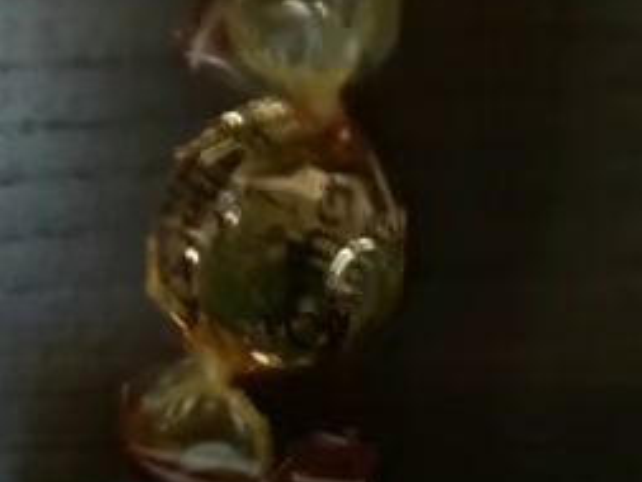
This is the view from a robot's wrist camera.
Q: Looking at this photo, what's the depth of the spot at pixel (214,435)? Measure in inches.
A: 3.2 inches
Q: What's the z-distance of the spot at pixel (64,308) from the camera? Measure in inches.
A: 3.3 inches
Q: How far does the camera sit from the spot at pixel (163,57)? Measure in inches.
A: 3.1 inches
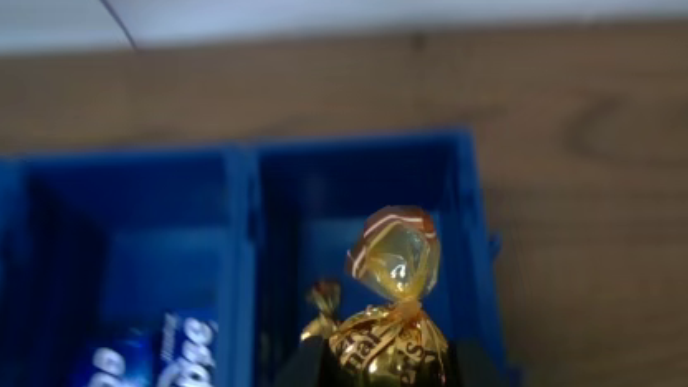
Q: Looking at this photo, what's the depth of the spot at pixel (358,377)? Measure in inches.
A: 3.3 inches
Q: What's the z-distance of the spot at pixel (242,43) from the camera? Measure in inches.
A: 14.5 inches
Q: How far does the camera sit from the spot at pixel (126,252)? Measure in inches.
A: 12.0 inches
